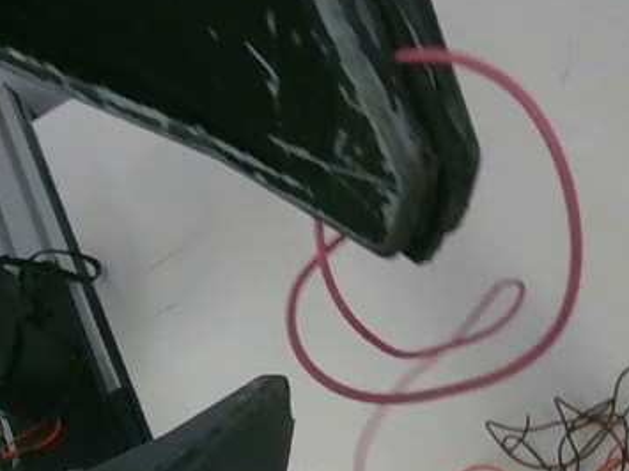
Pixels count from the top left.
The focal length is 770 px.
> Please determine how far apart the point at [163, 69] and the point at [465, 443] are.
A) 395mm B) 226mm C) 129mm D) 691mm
A) 395mm
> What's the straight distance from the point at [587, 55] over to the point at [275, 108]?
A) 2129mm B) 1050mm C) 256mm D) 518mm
D) 518mm
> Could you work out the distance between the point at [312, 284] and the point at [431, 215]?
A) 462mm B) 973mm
A) 462mm
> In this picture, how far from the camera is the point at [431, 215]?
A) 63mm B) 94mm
B) 94mm
